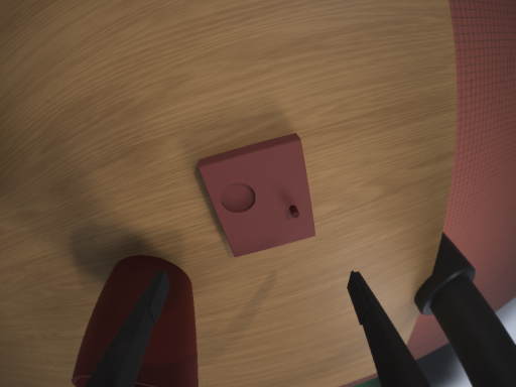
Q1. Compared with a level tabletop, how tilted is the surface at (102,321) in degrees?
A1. 88

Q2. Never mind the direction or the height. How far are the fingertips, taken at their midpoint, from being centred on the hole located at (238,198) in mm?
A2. 13

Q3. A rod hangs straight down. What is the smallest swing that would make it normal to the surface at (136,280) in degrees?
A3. 85

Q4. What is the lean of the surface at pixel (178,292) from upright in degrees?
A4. 6

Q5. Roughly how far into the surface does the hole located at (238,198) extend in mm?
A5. 3

